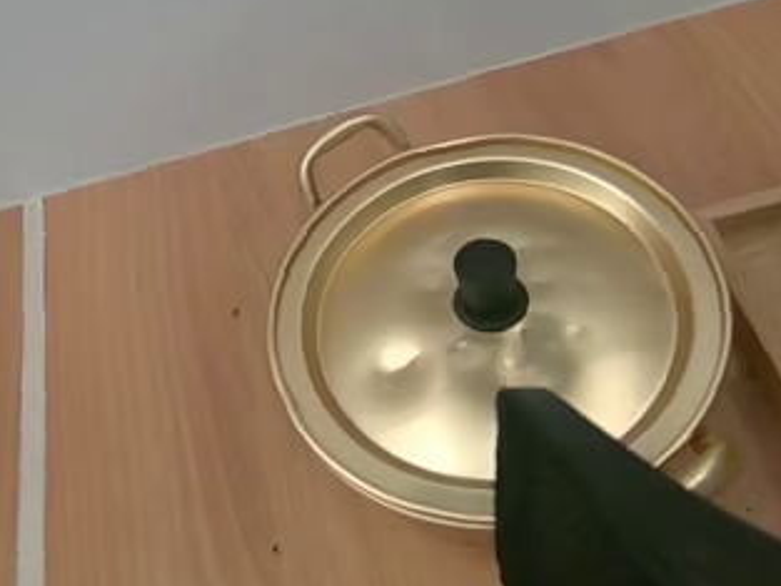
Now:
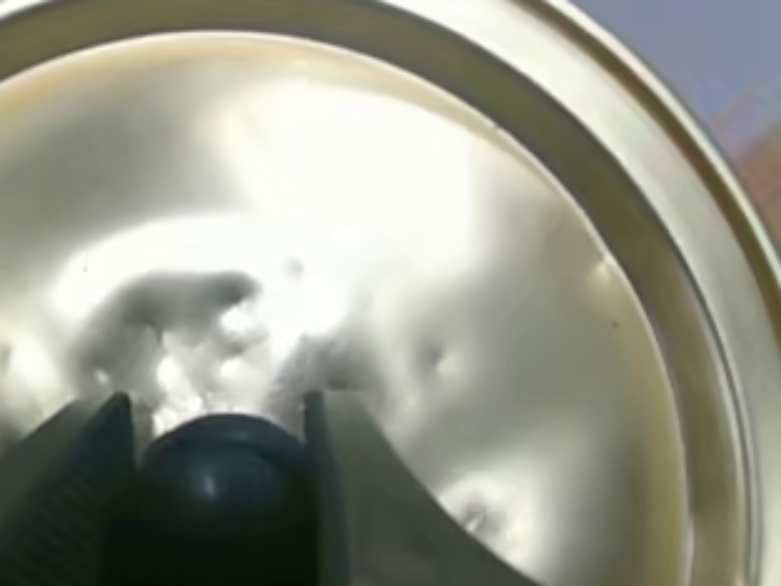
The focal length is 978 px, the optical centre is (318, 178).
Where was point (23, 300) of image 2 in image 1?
out of view
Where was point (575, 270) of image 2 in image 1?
out of view
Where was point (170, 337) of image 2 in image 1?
out of view
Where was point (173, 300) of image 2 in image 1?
out of view
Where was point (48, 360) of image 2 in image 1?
out of view
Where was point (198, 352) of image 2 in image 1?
out of view
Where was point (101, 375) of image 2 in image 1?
out of view
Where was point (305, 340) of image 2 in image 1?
out of view
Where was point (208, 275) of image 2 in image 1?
out of view
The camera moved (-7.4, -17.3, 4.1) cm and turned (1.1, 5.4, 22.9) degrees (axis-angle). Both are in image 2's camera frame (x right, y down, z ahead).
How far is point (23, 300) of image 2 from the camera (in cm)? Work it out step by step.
Match in image 1: out of view, so can't triangulate
Depth by eye ≈ 14.4 cm
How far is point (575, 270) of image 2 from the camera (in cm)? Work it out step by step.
Match in image 1: out of view, so can't triangulate
Depth by eye ≈ 15.0 cm
